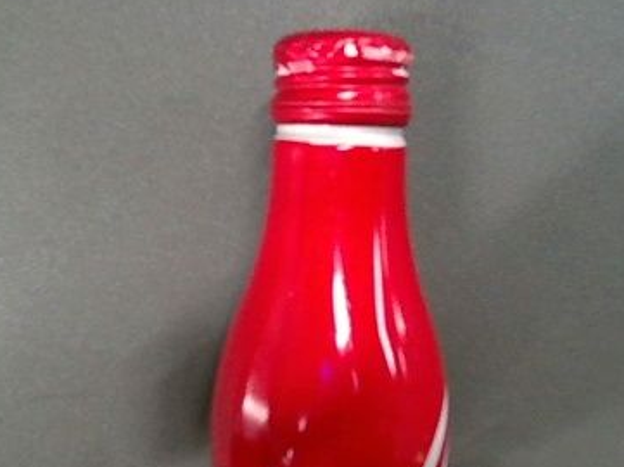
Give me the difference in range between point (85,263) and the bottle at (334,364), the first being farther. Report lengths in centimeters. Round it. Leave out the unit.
4
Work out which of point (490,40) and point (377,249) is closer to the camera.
point (377,249)
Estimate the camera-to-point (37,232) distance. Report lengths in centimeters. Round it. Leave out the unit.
16
